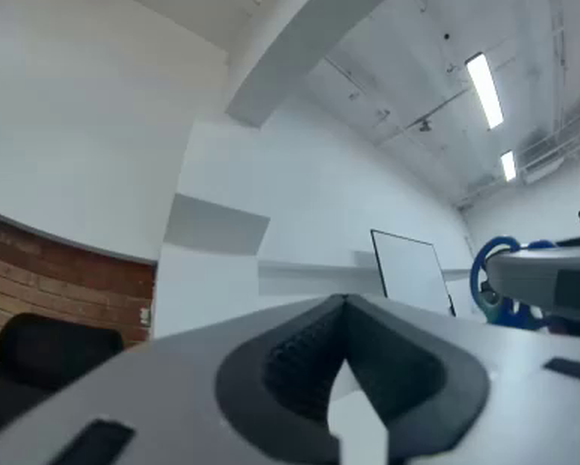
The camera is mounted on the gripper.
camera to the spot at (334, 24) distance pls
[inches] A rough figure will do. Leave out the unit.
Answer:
24
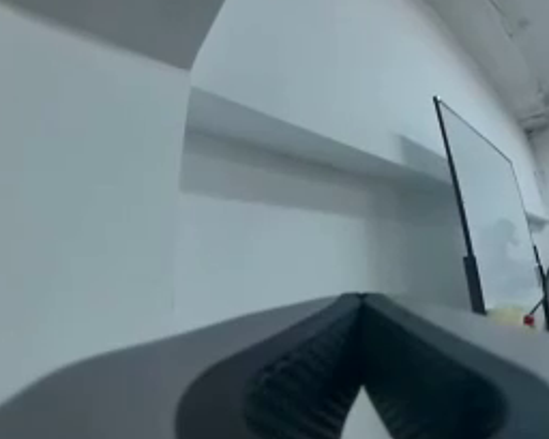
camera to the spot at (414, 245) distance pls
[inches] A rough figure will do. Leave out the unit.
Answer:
49
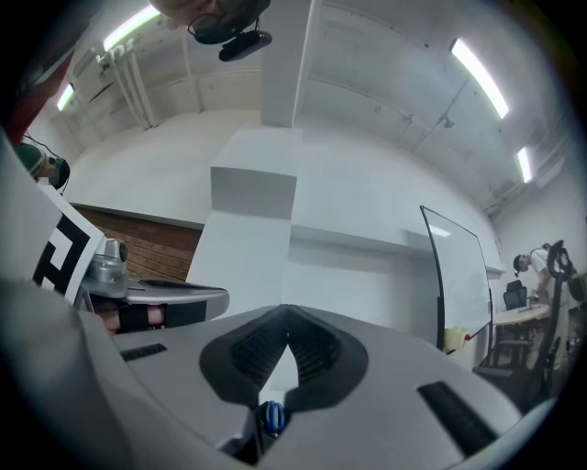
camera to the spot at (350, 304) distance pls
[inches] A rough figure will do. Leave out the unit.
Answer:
28
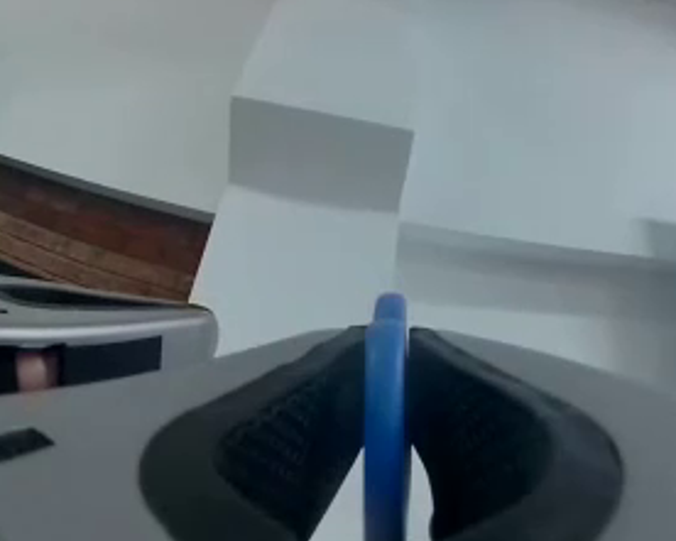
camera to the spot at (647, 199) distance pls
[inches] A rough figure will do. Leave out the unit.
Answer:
35
